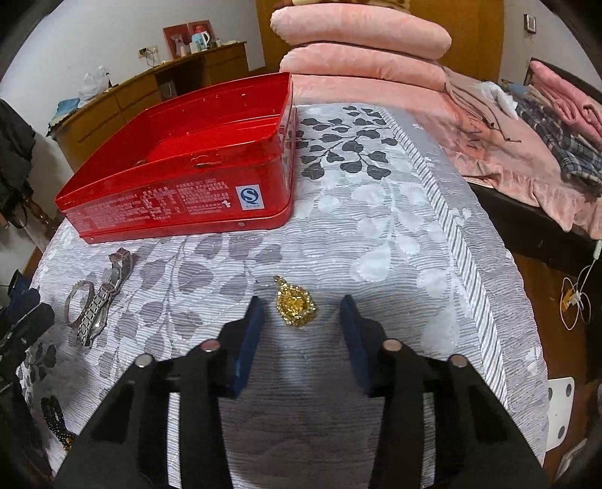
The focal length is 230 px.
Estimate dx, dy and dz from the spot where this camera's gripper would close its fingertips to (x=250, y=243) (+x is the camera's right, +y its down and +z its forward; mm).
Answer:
(-36, -39, 27)

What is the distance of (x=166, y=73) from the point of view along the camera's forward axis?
1258mm

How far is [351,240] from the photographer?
0.150 meters

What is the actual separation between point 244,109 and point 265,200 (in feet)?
0.760

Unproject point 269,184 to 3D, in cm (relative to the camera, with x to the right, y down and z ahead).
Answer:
(-1.9, -3.7, 13.5)

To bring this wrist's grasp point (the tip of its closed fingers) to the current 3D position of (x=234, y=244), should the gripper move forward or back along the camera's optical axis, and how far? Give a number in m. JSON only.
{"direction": "forward", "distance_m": 0.028}

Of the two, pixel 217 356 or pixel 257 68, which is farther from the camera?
pixel 257 68

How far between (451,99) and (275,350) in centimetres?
87.4

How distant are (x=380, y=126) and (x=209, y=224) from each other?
238 mm

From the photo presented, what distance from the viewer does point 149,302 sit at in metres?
0.132

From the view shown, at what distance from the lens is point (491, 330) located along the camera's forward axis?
0.321ft

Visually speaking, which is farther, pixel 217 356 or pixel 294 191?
pixel 294 191

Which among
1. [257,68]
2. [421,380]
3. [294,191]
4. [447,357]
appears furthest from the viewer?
[257,68]

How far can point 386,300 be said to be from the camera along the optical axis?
0.122 m

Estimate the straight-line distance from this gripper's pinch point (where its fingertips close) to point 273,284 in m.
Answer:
0.024

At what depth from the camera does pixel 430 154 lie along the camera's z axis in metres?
0.212

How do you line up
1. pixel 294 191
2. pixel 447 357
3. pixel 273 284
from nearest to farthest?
pixel 447 357 < pixel 273 284 < pixel 294 191

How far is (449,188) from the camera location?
0.176 metres

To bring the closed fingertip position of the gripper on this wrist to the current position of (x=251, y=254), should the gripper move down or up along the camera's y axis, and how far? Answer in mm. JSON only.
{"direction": "up", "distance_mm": 31}

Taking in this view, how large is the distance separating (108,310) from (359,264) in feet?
0.620

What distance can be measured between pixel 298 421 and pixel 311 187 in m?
0.166

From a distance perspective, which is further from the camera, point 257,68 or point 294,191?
point 257,68

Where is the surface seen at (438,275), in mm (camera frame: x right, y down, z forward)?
(86, 18, 127)

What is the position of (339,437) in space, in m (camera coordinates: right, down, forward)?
(0.018, 0.089, 0.080)

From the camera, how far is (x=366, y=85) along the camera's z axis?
0.595m

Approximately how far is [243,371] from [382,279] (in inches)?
3.70

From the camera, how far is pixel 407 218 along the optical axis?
0.158 m
